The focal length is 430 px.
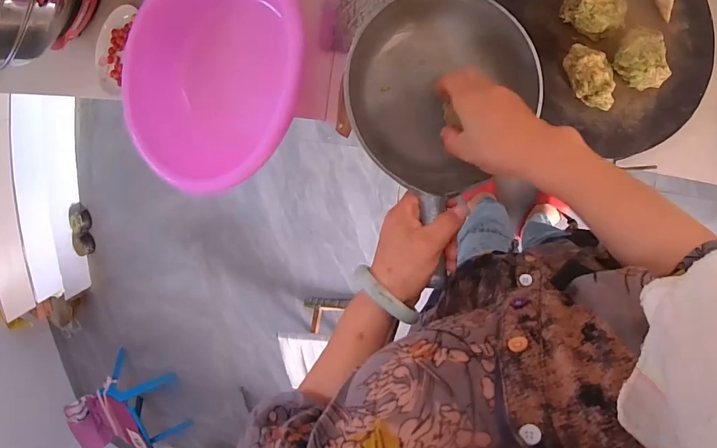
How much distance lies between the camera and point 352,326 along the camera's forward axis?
387 millimetres

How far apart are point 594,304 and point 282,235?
1298mm

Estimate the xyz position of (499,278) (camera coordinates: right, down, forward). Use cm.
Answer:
(12.7, 5.1, 37.2)

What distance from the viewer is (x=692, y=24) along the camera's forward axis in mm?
363

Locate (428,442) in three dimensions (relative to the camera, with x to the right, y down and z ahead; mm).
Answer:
(30, 115, 201)

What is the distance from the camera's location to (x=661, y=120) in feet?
1.363

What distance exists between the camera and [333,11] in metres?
0.558

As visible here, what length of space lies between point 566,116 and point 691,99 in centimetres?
17.6

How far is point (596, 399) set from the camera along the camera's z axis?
0.566ft

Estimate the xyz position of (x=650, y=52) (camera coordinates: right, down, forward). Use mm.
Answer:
(320, -196, 368)

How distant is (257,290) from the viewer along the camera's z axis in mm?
1560

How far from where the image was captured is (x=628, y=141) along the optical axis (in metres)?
0.437

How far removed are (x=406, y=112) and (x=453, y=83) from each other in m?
0.078

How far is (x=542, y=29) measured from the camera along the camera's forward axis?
436 millimetres

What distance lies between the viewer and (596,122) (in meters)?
0.443

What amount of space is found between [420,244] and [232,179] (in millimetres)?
287

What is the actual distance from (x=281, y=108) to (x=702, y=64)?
21.03 inches
